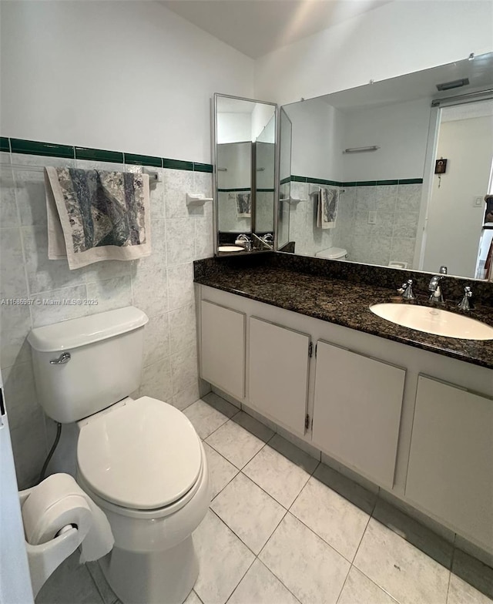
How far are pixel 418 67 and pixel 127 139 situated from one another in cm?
135

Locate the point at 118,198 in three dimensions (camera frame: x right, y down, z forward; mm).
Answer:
(-542, -438, 1316)

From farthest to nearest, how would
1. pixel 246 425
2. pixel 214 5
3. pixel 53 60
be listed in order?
pixel 246 425 > pixel 214 5 > pixel 53 60

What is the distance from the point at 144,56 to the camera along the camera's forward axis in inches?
56.2

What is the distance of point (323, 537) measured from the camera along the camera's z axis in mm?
1249

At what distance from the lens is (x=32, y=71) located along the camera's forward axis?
112 cm

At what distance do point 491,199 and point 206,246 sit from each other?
141 centimetres

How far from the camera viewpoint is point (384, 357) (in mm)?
1173

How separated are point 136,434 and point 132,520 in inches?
11.0

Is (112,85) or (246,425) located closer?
(112,85)

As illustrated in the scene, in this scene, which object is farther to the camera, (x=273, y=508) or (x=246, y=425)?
(x=246, y=425)

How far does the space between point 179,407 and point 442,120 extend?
6.71ft

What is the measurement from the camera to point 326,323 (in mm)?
1312

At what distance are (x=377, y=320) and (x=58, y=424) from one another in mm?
1395

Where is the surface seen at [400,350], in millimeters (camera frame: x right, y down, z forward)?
(556, 173, 1122)

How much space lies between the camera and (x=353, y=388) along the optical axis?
127cm

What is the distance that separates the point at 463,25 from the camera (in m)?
1.26

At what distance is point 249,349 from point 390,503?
941 millimetres

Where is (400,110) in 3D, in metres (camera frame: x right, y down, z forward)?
(0.74, -0.92, 1.50)

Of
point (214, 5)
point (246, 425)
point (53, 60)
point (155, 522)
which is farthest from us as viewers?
point (246, 425)

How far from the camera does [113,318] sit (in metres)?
1.39

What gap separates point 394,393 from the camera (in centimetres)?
116
